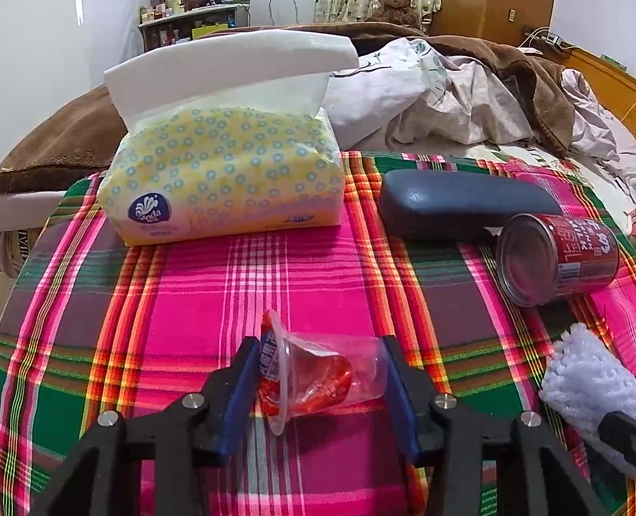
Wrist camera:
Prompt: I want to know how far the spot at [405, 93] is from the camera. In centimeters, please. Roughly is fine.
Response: 38

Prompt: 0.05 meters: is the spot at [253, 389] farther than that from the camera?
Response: Yes

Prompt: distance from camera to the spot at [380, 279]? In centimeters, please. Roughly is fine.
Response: 15

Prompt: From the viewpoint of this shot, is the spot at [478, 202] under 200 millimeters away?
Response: Yes

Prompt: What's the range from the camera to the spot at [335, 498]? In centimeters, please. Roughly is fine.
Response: 8

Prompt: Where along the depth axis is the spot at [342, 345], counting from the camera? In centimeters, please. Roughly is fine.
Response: 10

